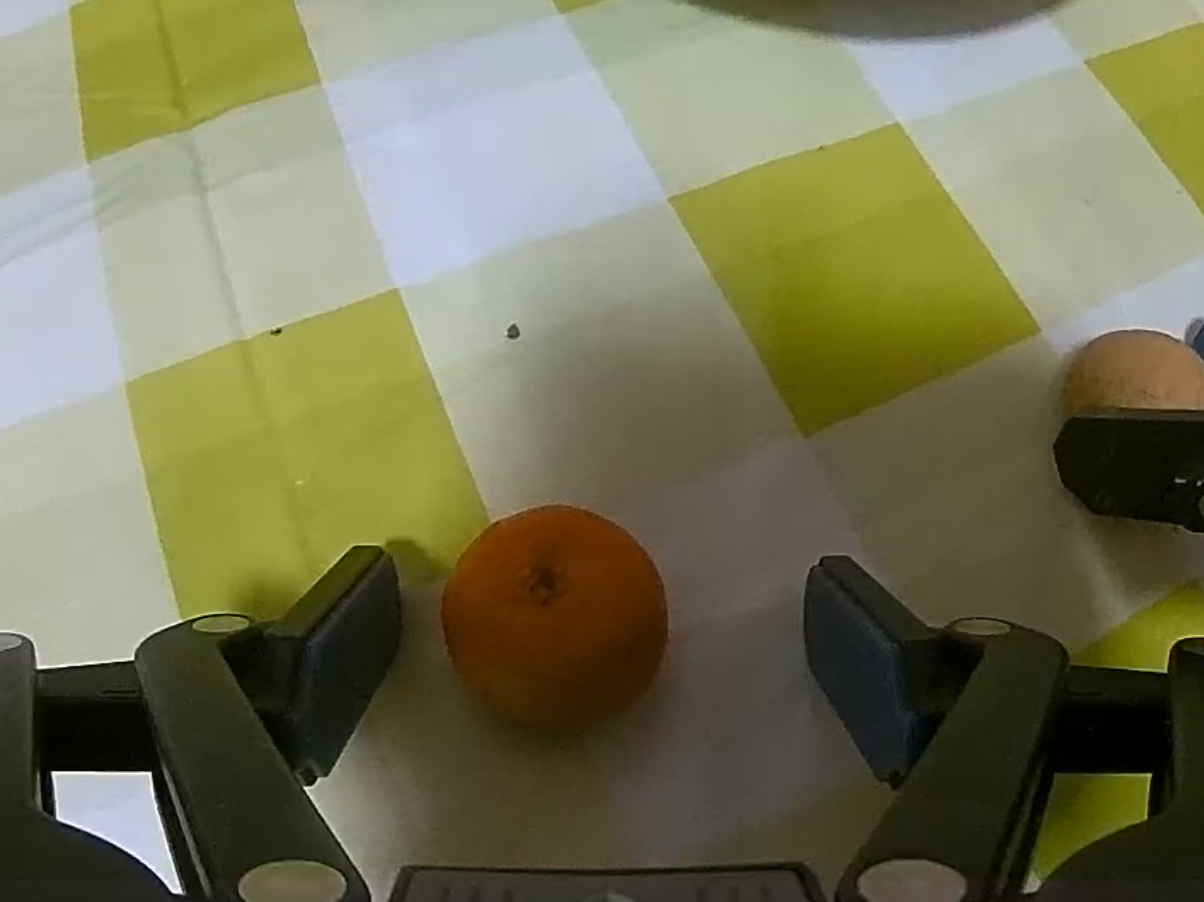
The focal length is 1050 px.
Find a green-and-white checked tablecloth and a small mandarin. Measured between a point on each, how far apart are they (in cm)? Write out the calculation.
Green-and-white checked tablecloth: pixel (219, 47), depth ≈ 22.3 cm
Small mandarin: pixel (552, 616), depth ≈ 13.8 cm
Gap in the image plane ≈ 13.2 cm
Depth gap = 22.3 − 13.8 = 8.5 cm
Straight-line distance = √(gap in the image plane² + depth gap²) = √(13.2² + 8.5²) = 15.7 cm
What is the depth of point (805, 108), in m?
0.22
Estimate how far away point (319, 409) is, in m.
0.18
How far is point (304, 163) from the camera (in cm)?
20.7
